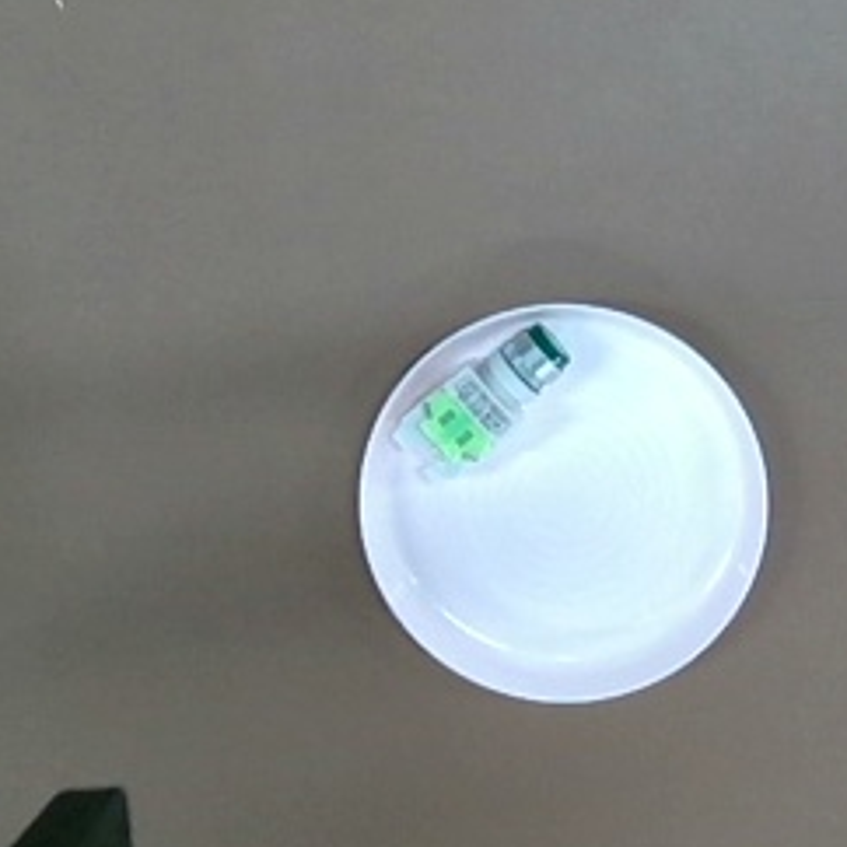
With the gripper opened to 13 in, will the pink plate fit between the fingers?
Yes
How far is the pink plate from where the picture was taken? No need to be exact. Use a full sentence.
In camera coordinates, the pink plate has a depth of 25 in.
